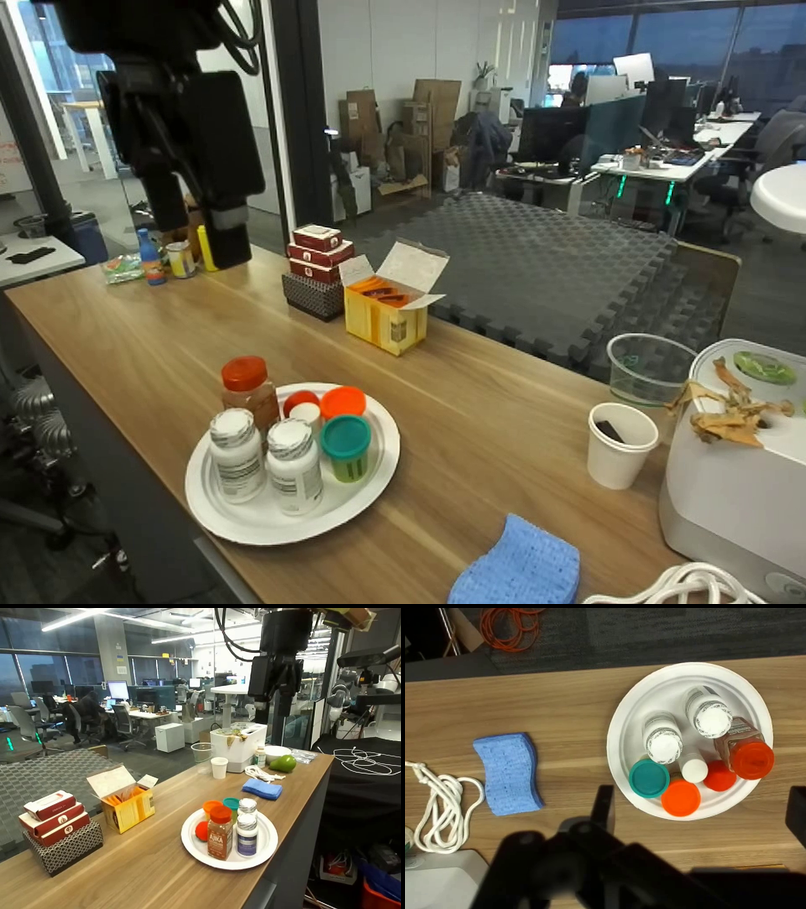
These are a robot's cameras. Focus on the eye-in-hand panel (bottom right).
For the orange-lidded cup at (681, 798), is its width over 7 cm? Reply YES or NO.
NO
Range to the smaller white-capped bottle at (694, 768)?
396 mm
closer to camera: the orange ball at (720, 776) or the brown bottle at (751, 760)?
The brown bottle
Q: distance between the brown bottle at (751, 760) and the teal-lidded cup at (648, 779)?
127 mm
